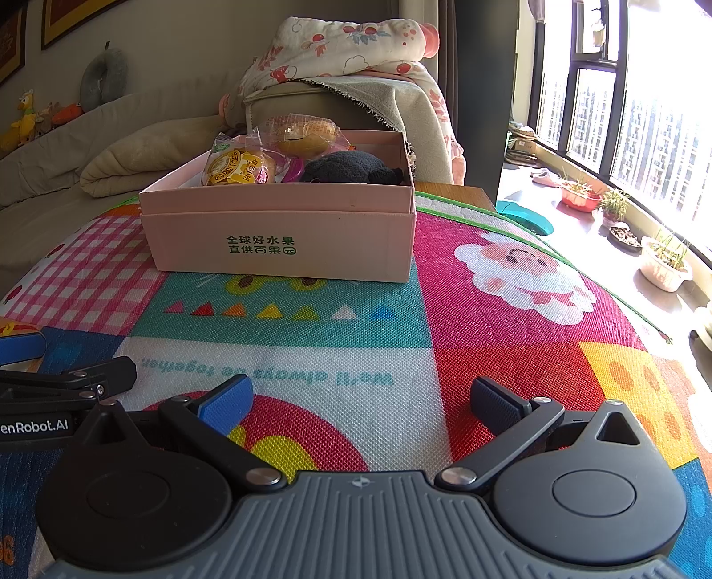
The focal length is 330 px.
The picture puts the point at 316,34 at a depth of 40.9 cm.
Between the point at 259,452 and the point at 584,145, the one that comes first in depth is the point at 259,452.
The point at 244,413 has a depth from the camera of 11.6 cm.
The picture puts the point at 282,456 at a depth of 12.7 cm.
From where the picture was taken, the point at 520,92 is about 275.2 cm away.
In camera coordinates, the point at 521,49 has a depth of 243.2 cm.
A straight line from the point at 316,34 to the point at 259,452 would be 57.3 cm long.
